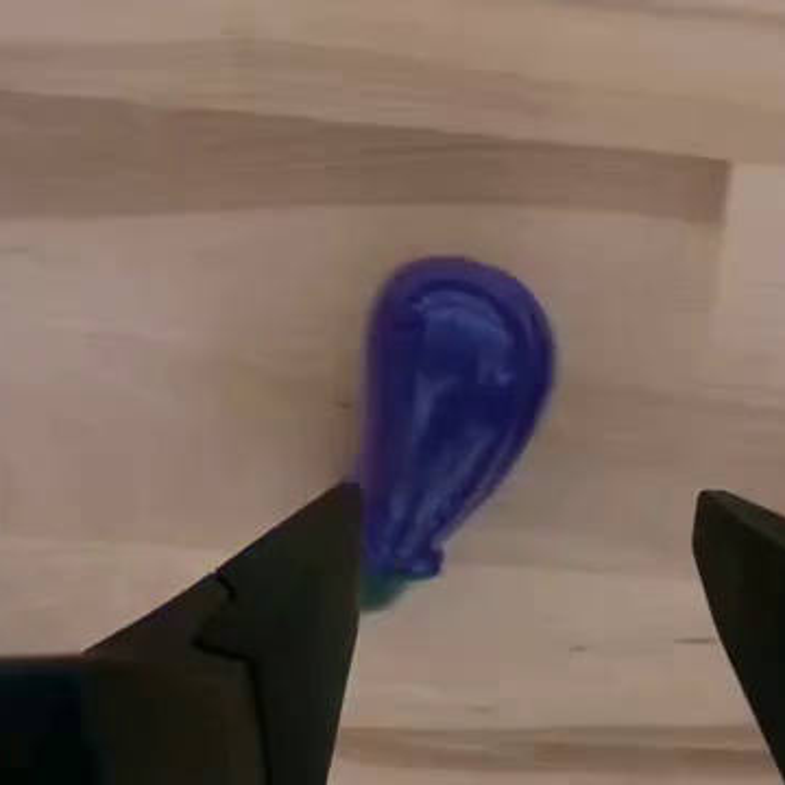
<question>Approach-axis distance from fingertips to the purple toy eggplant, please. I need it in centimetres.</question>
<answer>2.1 cm</answer>
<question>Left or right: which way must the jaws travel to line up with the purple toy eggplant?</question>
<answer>left</answer>
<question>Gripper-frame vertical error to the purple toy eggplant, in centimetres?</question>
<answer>up 1.5 cm</answer>
